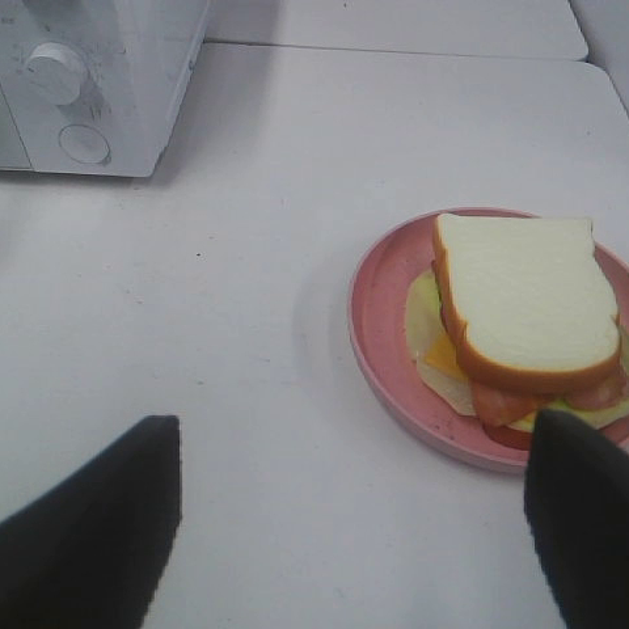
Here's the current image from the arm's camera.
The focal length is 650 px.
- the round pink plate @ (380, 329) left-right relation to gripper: right
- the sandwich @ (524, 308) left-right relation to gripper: right
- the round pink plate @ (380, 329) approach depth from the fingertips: 296 mm
